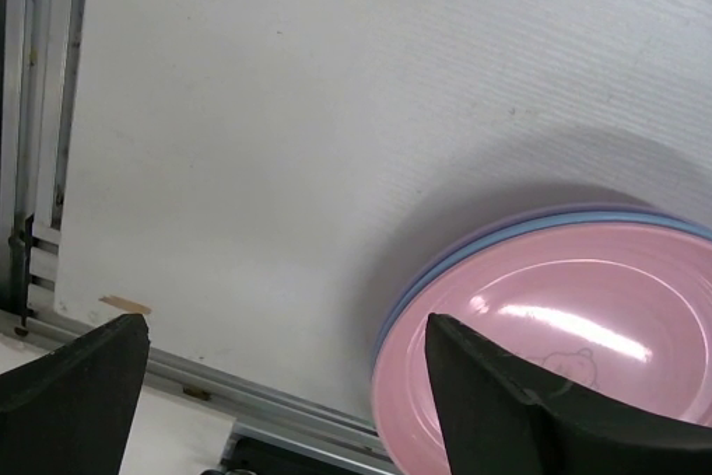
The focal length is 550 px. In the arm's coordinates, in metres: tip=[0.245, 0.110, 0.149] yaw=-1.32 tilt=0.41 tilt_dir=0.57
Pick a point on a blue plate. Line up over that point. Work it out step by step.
Blue plate: at (584, 216)
Where the gripper would land: (329, 166)
Error right in the image ≈ 0.112 m
Error up in the image ≈ -0.007 m
Image right, in the arm's axes = (cos(yaw), sin(yaw)) = (cos(-1.32), sin(-1.32)) = (0.248, -0.969)
Image up, in the arm's axes = (-sin(yaw), cos(yaw)) = (0.969, 0.248)
Move = error right * image right + error up * image up = 0.112 * (0.248, -0.969) + (-0.007) * (0.969, 0.248) = (0.021, -0.110) m
New position = tip + move = (0.245, 0.110) + (0.021, -0.110) = (0.266, 0.000) m
Distance to move = sqrt(0.021^2 + (-0.110)^2) = 0.112 m
Lined up to begin with (within 0.02 m)? 0.112 >= 0.02, so no
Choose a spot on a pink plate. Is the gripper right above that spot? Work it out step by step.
Pink plate: at (630, 310)
Where the gripper would land: (329, 166)
Error right in the image ≈ 0.154 m
Error up in the image ≈ -0.066 m
Image right, in the arm's axes = (cos(yaw), sin(yaw)) = (cos(-1.32), sin(-1.32)) = (0.248, -0.969)
Image up, in the arm's axes = (-sin(yaw), cos(yaw)) = (0.969, 0.248)
Move = error right * image right + error up * image up = 0.154 * (0.248, -0.969) + (-0.066) * (0.969, 0.248) = (-0.026, -0.166) m
New position = tip + move = (0.245, 0.110) + (-0.026, -0.166) = (0.219, -0.056) m
Distance to move = sqrt((-0.026)^2 + (-0.166)^2) = 0.168 m
Lined up (within 0.02 m)? 0.168 >= 0.02, so no
